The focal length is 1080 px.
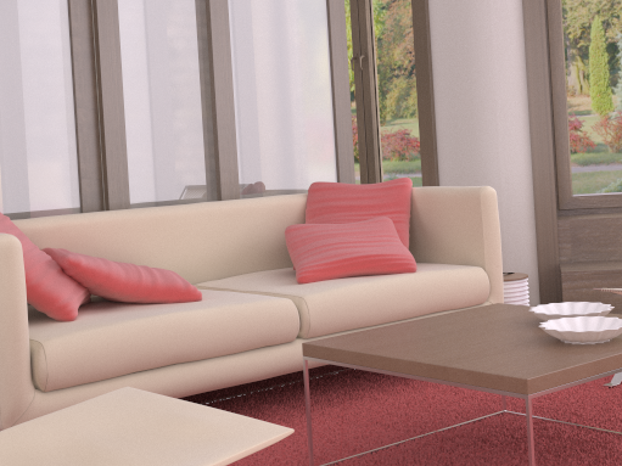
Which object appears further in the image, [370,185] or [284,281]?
[370,185]

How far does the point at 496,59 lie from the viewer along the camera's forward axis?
19.6 ft

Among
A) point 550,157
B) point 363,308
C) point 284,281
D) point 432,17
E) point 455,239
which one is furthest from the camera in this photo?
point 432,17

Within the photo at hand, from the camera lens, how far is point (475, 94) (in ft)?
20.1

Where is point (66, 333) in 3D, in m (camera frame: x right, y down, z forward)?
(-0.75, 0.31, 3.35)

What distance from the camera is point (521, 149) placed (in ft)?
19.7

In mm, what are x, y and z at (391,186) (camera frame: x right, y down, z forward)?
(358, -207, 4791)

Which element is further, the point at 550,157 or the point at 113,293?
the point at 550,157

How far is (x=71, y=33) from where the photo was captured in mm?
4524

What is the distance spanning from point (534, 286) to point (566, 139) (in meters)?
0.91

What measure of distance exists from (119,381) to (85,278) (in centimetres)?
44

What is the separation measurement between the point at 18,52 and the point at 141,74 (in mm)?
545

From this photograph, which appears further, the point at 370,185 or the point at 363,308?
the point at 370,185

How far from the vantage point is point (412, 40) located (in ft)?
22.8

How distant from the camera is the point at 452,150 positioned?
631 centimetres

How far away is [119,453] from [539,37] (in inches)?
166

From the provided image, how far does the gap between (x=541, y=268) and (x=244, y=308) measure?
2.74m

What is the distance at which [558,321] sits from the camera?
119 inches

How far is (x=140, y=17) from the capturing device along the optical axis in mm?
4681

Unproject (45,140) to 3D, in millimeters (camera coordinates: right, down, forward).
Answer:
(-1095, -384, 4477)

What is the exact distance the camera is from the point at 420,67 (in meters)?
6.41

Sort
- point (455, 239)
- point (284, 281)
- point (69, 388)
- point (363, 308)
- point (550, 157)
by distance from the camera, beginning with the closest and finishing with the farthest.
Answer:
point (69, 388) → point (363, 308) → point (284, 281) → point (455, 239) → point (550, 157)

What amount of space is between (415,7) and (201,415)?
14.6 ft
